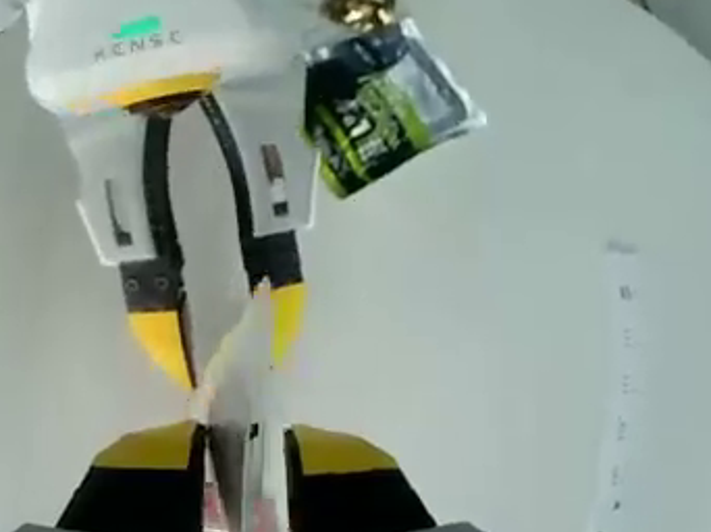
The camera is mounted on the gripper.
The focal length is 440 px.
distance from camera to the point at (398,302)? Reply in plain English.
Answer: Measured from the camera, the point at (398,302) is 0.296m away.
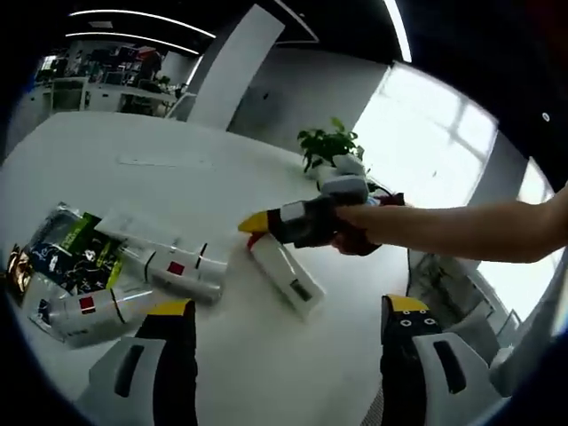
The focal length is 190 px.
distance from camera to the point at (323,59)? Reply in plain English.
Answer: Measured from the camera, the point at (323,59) is 2.300m away.
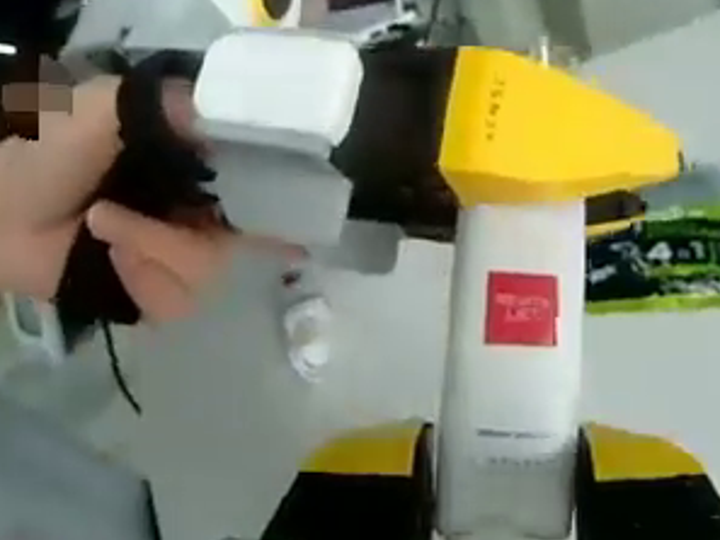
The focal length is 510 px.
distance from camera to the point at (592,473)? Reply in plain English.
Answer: Measured from the camera, the point at (592,473) is 0.081m away.
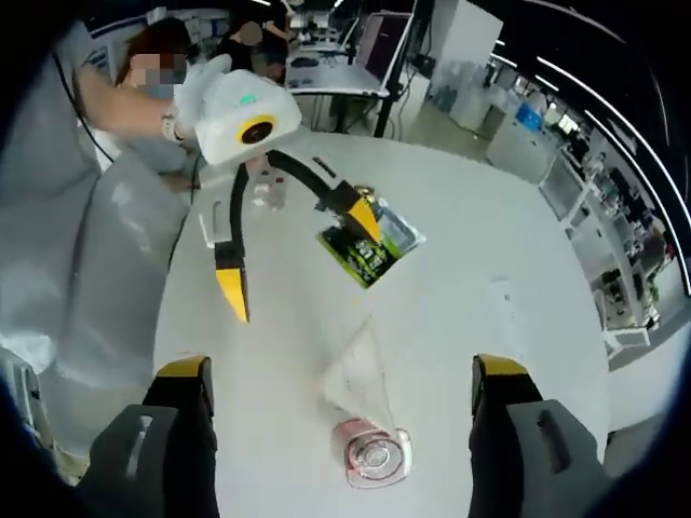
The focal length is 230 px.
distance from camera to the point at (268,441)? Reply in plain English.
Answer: Measured from the camera, the point at (268,441) is 0.197m away.
